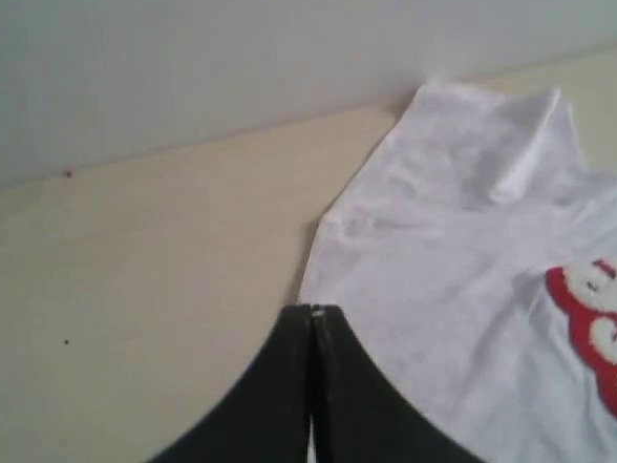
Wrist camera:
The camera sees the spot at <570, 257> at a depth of 0.364 metres.
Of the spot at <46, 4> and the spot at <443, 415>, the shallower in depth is the spot at <443, 415>.
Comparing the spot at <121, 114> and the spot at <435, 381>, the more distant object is the spot at <121, 114>.
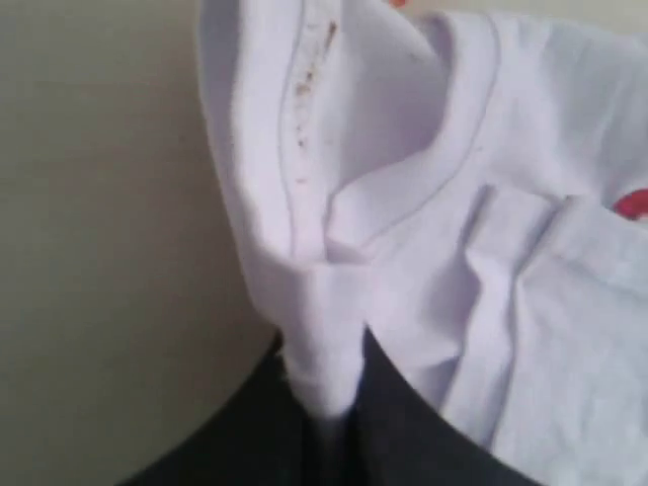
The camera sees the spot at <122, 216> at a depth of 0.134 metres.
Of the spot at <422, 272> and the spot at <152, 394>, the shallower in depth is the spot at <152, 394>.
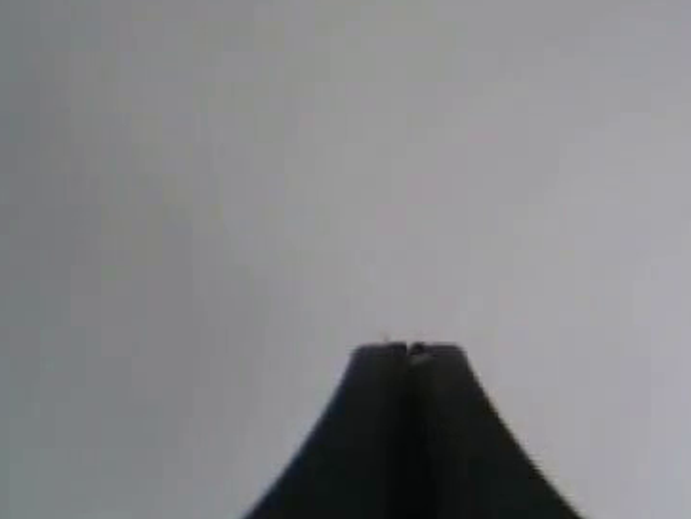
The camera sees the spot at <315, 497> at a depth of 0.083 metres.
